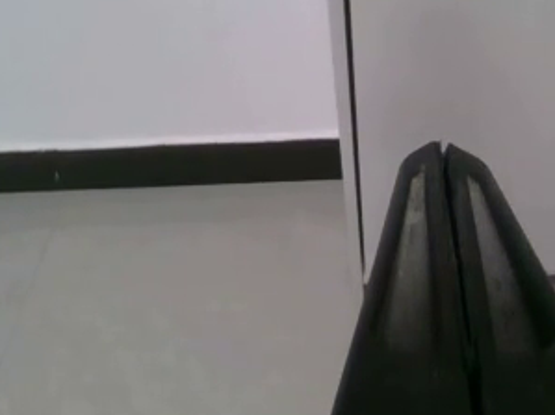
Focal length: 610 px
A string stretched from the spot at (52, 221) to the spot at (12, 269) would measure 0.06 metres.
The distance between the camera and the spot at (25, 399) comes out to 0.60 metres.
Along the camera's viewing axis, the spot at (12, 269) is 0.69 metres out.
Looking through the camera, the spot at (52, 221) is about 0.72 metres away.
The spot at (327, 304) and the spot at (25, 399) sit about 0.29 metres from each other.
From the lens, the spot at (327, 304) is about 0.61 metres away.
In this image, the depth of the spot at (301, 371) is roughly 0.57 metres.
The range from the camera to the spot at (539, 37) is 0.30 metres.
